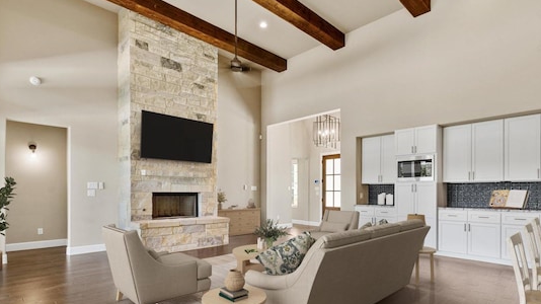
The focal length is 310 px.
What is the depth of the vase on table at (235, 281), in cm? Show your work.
Endpoints: (234, 269), (234, 291)
Real size ≈ 16.1 cm
Size in pixels = 291 - 269 = 22 px
Depth = focal length * real size / size in pixels = 310 * 16.1 / 22 = 226.9 cm
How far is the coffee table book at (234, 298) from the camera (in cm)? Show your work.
Endpoints: (218, 293), (248, 295)
Real size ≈ 20.9 cm
Size in pixels = sqrt((248 - 218)^2 + (295 - 293)^2) = 30 px
Depth = focal length * real size / size in pixels = 310 * 20.9 / 30 = 216.0 cm
